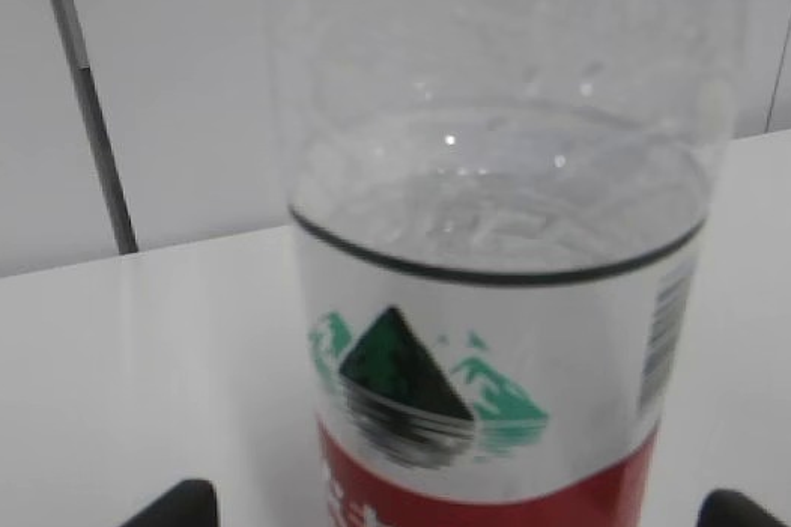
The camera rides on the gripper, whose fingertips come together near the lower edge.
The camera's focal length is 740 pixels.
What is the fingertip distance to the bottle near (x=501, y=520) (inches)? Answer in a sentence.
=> The distance separating the bottle near (x=501, y=520) from the fingertips is 0.6 in.
